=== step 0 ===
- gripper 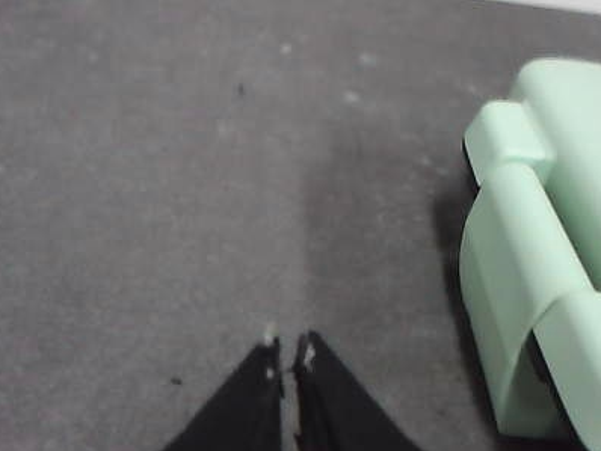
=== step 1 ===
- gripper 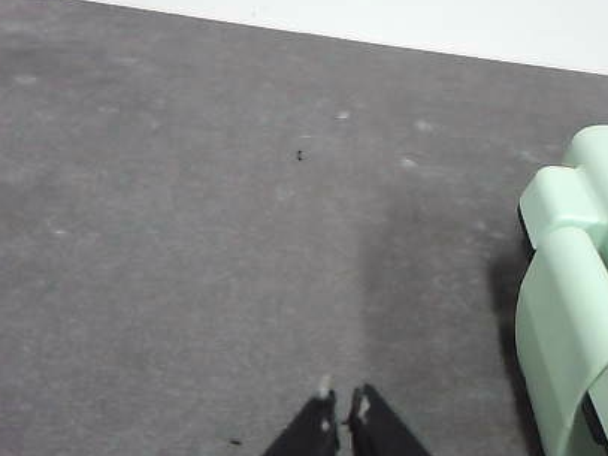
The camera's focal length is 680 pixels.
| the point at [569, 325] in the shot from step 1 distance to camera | 0.233 metres |
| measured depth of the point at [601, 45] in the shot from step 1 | 0.674 metres |
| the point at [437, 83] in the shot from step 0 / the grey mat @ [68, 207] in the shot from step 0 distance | 0.296 metres |
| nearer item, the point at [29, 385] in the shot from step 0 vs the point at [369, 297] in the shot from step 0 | The point at [29, 385] in the shot from step 0 |
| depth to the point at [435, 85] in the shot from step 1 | 0.611 metres |
